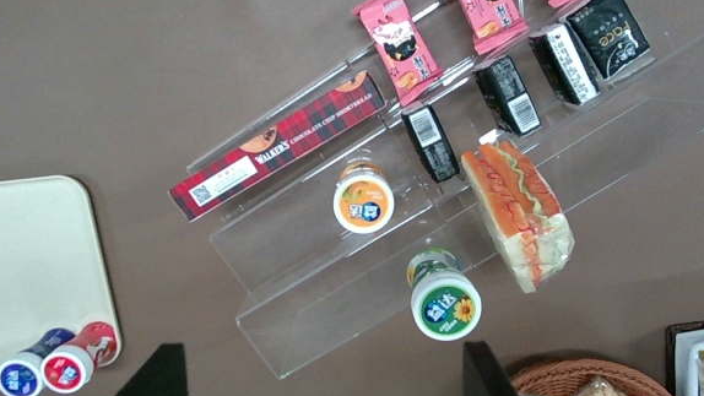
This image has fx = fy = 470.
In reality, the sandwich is five centimetres wide.
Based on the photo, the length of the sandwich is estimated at thirteen centimetres.
